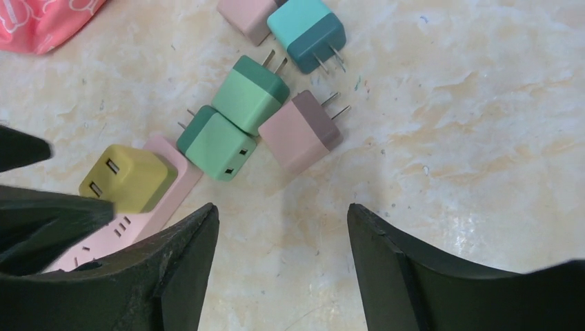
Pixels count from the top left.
**Question:** If the wrist turned the camera toward the yellow plug near <130, 177>, would it be turning right or left?
**Answer:** left

**Question:** Would a gripper nudging the yellow plug near <130, 177> straight to the image's vertical midline push it right or left?
**Answer:** right

**Question:** Treating the picture as a map oriented with south at the top, which is further south: the teal plug near <252, 94> or the yellow plug near <130, 177>?
**Answer:** the teal plug

